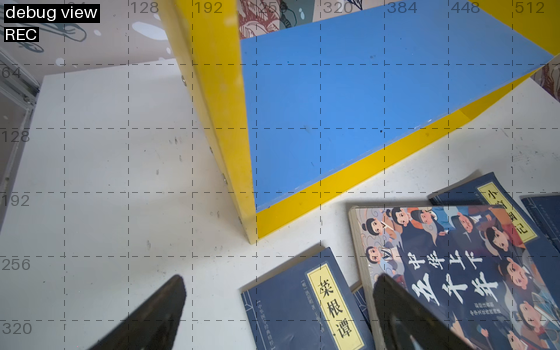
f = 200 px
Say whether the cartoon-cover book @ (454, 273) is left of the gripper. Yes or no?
No
